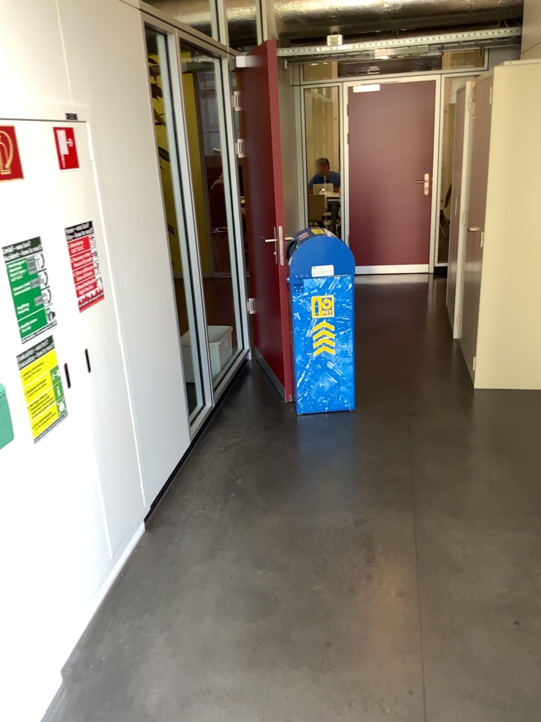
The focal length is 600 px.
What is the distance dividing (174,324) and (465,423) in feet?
5.66

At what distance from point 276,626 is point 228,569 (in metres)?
0.36

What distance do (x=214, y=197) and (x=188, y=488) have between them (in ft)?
7.18

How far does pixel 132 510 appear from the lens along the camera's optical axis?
2.53 meters

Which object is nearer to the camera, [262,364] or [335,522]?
[335,522]

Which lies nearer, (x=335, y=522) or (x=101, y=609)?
(x=101, y=609)

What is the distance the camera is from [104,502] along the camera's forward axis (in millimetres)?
2240

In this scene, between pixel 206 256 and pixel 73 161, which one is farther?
pixel 206 256

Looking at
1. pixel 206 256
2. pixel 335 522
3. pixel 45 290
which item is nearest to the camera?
pixel 45 290

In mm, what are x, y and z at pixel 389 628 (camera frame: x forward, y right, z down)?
(2021, 404, 932)

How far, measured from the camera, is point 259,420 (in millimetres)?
3627

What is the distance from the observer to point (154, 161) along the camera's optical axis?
9.04ft

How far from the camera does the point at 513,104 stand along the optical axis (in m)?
3.28

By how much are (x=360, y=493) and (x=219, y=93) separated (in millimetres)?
2735

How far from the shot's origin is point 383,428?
3.42 meters

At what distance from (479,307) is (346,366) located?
94cm

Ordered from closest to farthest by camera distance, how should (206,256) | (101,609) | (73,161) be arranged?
1. (73,161)
2. (101,609)
3. (206,256)

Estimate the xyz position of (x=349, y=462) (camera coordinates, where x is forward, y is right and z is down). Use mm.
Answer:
(3086, 414, 565)

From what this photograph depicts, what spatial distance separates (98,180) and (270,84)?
156cm

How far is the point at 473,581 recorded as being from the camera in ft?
7.25

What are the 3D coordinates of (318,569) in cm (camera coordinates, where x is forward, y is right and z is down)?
(232, 19, 84)

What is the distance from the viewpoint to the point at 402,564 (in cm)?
232

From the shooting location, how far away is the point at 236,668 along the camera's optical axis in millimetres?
1905
